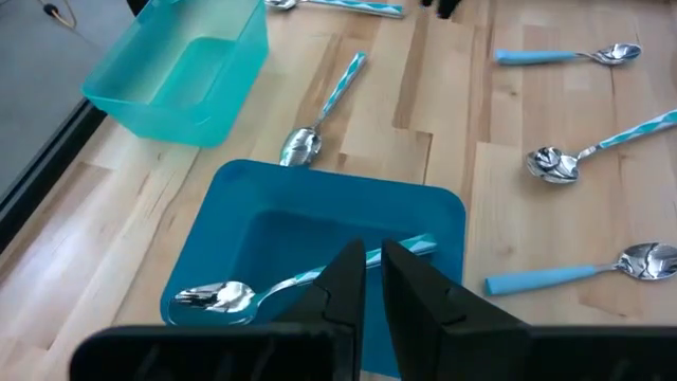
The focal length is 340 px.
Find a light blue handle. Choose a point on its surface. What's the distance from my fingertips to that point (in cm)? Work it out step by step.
Where the fingertips would meet: pixel (373, 253), depth ≈ 11.0 cm
Light blue handle: pixel (513, 282), depth ≈ 26.6 cm
Ahead = object depth − fingertip depth = 26.6 − 11.0 = 15.6 cm
Right of the fingertips ≈ 12.4 cm
Down from the fingertips ≈ 5.0 cm
Straight-line distance = √(ahead² + right² + down²) = √(15.6² + 12.4² + 5.0²) = 20.5 cm
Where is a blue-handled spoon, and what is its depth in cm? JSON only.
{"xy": [551, 165], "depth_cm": 30.8}
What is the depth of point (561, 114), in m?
0.353
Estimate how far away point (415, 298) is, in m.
0.070
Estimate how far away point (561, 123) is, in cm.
34.8
